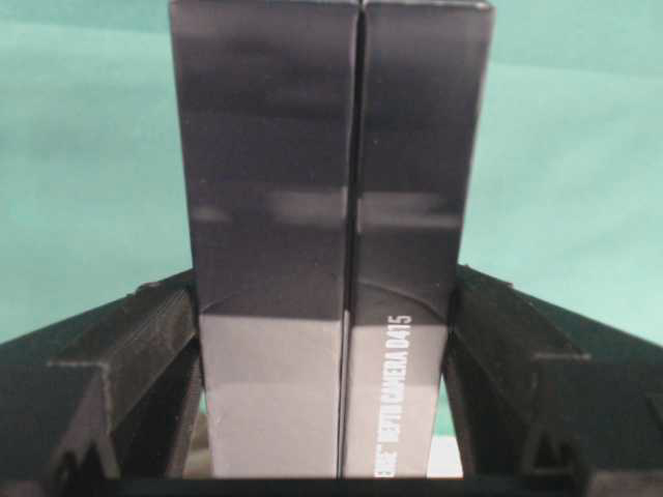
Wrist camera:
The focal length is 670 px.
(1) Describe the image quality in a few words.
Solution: Slightly soft and blurry.
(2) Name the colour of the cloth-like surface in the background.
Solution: The background surface is teal green.
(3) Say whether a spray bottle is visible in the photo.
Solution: No, there is no spray bottle in view.
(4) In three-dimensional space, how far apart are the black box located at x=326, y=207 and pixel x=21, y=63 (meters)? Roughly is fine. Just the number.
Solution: 0.30
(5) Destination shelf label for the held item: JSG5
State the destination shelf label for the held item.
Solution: The destination shelf label is JSG5.
